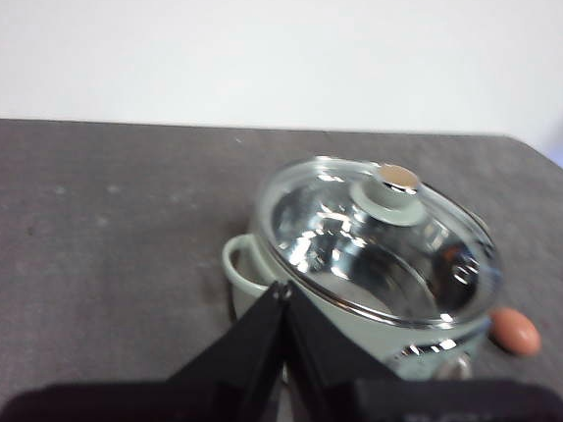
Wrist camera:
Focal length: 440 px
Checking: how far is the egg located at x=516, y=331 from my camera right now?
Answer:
Roughly 50.9 cm.
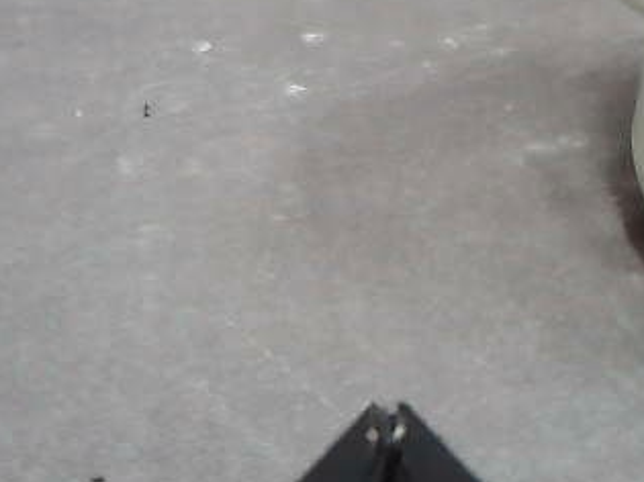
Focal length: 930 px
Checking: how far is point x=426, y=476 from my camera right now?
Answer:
Roughly 10.5 cm.
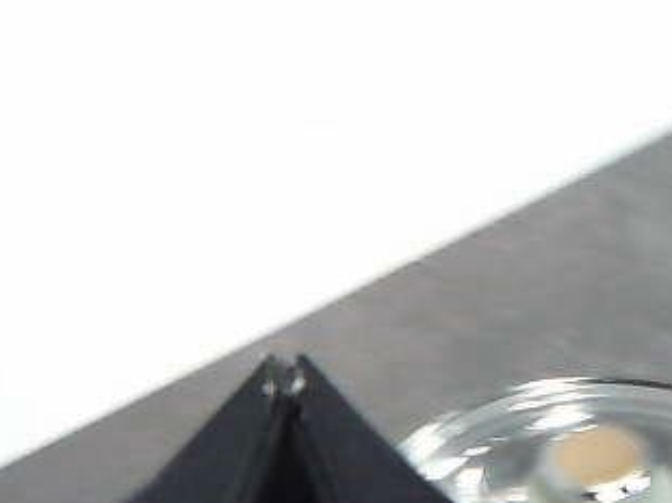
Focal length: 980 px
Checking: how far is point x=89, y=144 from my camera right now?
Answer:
Roughly 75.6 cm.
